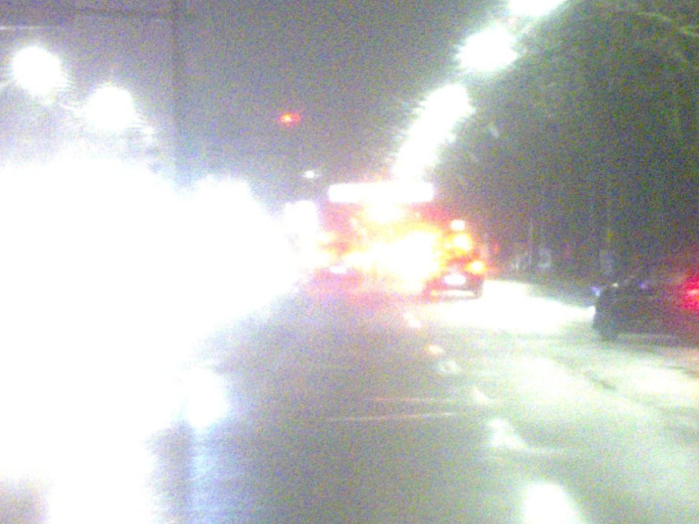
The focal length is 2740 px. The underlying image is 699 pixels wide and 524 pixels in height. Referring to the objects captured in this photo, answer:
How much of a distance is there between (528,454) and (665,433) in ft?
8.14

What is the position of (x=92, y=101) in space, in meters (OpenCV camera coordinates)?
(-3.94, -2.46, 42.14)

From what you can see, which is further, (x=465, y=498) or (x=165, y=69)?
(x=165, y=69)

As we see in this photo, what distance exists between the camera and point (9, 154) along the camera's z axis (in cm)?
4200

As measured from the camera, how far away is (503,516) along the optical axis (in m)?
15.7

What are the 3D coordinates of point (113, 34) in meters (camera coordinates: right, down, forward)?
(-3.61, -3.45, 41.95)

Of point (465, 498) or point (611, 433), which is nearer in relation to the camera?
point (465, 498)

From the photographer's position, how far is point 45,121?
138 ft

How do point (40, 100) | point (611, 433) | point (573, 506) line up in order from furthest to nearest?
point (40, 100) → point (611, 433) → point (573, 506)

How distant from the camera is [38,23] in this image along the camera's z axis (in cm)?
4576

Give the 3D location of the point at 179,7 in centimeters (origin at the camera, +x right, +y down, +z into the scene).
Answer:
(-283, -420, 4567)

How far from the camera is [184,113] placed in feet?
139

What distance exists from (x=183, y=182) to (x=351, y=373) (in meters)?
3.93

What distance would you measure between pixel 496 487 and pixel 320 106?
25608mm

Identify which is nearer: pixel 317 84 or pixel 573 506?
pixel 573 506

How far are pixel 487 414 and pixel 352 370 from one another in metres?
18.1

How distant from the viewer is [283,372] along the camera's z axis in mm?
42311

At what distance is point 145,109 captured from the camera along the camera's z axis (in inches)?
1661

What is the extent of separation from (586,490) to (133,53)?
1015 inches

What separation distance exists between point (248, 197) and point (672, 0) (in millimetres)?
16782

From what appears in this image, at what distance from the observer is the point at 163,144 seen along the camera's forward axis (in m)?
42.2

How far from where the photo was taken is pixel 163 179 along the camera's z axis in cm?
4226

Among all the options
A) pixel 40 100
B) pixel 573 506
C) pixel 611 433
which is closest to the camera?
pixel 573 506
